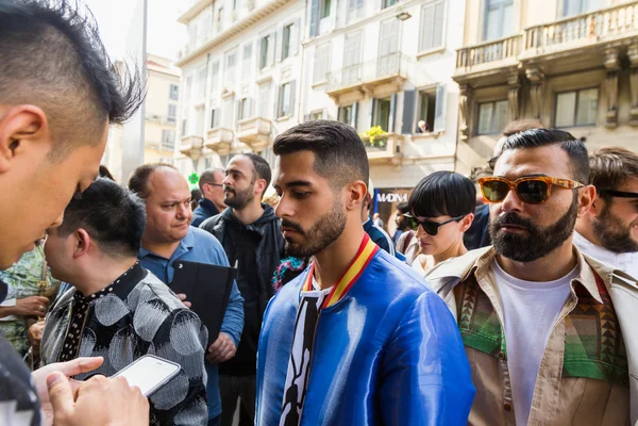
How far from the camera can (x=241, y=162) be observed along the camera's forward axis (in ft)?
15.0

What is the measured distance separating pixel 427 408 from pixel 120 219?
4.78ft

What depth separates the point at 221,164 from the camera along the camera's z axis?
29.2 metres

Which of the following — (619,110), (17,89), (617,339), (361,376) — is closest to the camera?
(17,89)

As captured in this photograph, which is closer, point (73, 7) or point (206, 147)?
point (73, 7)

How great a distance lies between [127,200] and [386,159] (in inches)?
651

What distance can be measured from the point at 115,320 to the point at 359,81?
18.6 metres

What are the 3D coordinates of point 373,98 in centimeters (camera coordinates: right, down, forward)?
(225, -469, 1941)

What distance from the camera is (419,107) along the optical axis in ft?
58.6

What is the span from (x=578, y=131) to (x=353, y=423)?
14867 mm

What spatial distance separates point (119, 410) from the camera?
110cm

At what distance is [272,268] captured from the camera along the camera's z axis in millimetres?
3943

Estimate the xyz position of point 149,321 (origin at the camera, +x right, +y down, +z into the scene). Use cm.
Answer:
(-66, 42, 185)

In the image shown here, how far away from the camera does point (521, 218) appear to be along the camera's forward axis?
199cm

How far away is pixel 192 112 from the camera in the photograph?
32094mm

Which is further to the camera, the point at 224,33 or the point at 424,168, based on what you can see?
the point at 224,33

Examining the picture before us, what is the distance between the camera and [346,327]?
1.52m

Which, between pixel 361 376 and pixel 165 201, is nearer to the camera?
pixel 361 376

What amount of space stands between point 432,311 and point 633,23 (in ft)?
49.0

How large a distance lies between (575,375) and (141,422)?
58.4 inches

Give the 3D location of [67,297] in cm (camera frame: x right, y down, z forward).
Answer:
(-114, 38, 214)

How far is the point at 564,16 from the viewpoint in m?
14.4

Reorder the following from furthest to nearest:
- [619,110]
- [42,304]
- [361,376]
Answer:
[619,110]
[42,304]
[361,376]
